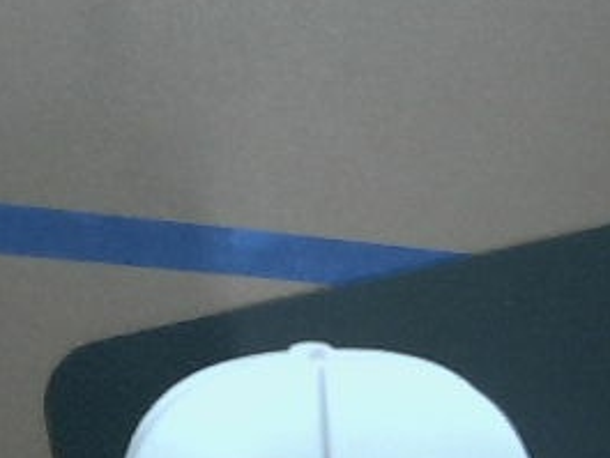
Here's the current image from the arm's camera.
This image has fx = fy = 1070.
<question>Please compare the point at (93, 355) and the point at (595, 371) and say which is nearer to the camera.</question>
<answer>the point at (93, 355)</answer>
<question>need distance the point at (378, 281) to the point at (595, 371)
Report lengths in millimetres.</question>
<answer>59 mm</answer>
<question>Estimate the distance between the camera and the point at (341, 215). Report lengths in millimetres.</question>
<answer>235 mm</answer>
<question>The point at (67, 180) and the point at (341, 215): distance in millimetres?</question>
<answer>60 mm</answer>
